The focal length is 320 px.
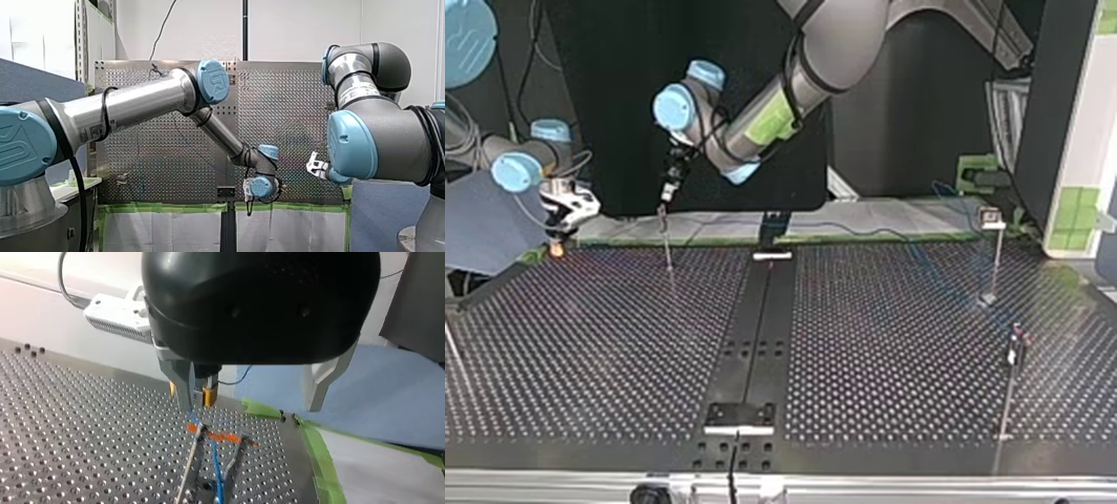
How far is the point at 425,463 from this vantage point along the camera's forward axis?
0.650 metres

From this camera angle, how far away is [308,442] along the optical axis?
0.580 metres

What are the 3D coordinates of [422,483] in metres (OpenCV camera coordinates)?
(0.349, 0.170, 0.568)

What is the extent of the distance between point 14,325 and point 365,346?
1.170 meters

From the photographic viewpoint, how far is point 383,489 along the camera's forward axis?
1.655 feet

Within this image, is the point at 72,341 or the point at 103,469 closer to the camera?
the point at 103,469

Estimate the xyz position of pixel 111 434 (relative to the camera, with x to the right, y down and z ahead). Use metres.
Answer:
(-0.157, 0.064, 0.440)

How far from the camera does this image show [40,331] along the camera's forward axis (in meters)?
1.076

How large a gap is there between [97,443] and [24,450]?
0.266 feet

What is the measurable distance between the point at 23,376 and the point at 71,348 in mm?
610

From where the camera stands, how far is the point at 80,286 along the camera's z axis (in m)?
1.141

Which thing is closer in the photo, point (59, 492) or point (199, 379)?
point (59, 492)

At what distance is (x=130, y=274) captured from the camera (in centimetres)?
112.2

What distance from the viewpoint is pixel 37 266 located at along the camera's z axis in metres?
1.205

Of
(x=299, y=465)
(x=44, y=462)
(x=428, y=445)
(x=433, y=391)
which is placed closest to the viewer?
(x=44, y=462)

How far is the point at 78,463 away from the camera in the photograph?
0.370m

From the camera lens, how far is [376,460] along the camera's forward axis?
0.596 metres

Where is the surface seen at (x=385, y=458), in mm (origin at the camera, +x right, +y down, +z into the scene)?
(307, 135, 616)

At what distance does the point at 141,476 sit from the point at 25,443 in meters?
0.141

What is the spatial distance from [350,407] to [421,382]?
0.290 metres

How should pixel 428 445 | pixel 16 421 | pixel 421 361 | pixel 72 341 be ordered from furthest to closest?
1. pixel 72 341
2. pixel 421 361
3. pixel 428 445
4. pixel 16 421

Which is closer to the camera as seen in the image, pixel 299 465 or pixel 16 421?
pixel 16 421

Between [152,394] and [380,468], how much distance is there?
0.431 m
